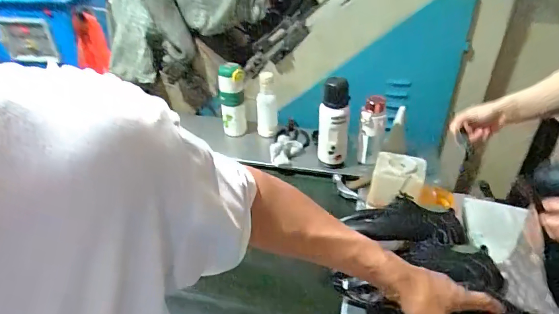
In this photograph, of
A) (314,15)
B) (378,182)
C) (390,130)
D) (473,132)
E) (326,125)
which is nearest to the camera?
(473,132)

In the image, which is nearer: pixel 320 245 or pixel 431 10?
pixel 320 245

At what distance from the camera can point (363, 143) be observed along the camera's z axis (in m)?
1.073

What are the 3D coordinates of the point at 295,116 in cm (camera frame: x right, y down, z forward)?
(4.9, -12.7, 123.8)

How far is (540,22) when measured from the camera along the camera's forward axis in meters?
1.047

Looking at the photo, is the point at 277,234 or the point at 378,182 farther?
the point at 378,182

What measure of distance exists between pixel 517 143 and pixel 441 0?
59.2 centimetres

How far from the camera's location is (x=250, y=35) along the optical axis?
1.555 m

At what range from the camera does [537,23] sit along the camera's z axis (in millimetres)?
1054

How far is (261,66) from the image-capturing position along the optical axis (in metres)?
1.391

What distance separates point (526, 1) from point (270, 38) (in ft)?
2.624

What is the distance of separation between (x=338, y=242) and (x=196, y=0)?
1.166 metres

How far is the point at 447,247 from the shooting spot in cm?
71.7

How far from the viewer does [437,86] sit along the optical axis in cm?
126.4

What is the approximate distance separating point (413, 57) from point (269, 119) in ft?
1.540

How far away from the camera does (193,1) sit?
135.4 cm

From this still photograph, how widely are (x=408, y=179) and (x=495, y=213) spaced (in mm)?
541

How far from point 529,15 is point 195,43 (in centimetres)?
102.8

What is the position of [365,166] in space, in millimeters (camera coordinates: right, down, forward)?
(238, 26, 1088)

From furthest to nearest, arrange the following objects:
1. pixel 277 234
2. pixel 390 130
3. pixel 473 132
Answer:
pixel 390 130
pixel 473 132
pixel 277 234

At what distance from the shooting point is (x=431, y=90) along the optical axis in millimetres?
1270

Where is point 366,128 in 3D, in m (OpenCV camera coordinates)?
(0.229, -0.076, 1.039)

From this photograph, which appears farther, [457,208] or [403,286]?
[457,208]
